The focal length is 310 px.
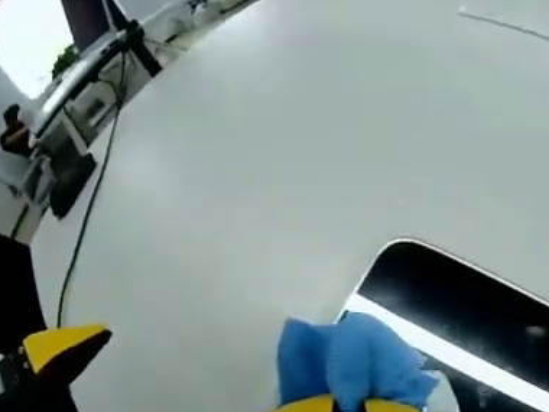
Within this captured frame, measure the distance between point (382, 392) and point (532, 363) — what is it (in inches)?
2.98

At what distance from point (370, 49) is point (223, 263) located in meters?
0.255

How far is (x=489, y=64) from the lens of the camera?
212 millimetres

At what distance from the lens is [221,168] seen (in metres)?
0.250

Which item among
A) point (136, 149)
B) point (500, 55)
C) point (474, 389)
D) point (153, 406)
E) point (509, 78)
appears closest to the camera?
point (474, 389)

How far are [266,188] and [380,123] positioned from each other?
0.313 feet

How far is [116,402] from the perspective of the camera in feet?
0.561

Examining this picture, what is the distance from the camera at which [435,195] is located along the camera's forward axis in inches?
6.28

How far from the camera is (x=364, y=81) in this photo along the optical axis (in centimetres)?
24.8

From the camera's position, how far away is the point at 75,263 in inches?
11.30

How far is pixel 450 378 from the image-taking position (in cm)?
10.1

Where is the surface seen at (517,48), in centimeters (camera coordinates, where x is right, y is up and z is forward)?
(23.6, 18.6, 21.4)

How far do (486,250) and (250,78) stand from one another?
29.6cm

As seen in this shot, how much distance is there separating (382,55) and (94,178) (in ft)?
1.260

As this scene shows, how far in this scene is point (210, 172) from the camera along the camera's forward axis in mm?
254

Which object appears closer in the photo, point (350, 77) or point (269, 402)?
point (269, 402)

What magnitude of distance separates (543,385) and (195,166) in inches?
11.48

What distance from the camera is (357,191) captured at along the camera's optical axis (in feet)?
0.600

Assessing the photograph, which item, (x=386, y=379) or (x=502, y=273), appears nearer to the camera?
(x=386, y=379)

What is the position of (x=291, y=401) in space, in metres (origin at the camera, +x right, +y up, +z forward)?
(0.004, -0.078, 0.105)

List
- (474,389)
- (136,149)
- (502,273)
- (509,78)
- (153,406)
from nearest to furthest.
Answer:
1. (474,389)
2. (502,273)
3. (153,406)
4. (509,78)
5. (136,149)

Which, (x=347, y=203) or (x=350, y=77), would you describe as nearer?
(x=347, y=203)

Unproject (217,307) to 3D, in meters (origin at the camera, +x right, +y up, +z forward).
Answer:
(-0.037, -0.060, 0.178)
